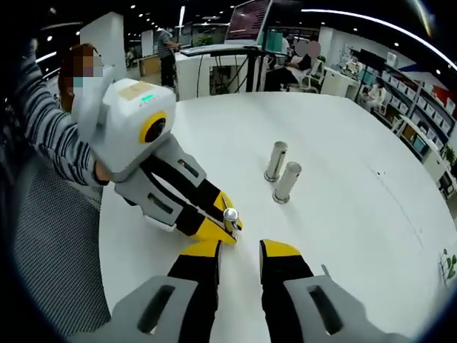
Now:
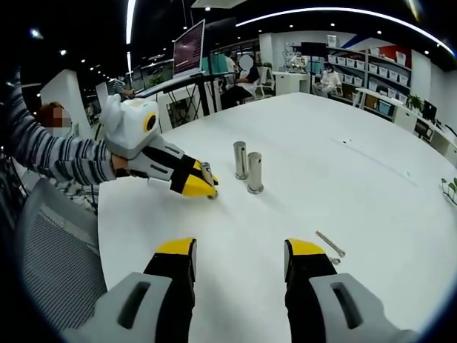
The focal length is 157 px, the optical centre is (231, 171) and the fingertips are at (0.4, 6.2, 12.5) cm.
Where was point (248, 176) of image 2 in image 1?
[277, 180]
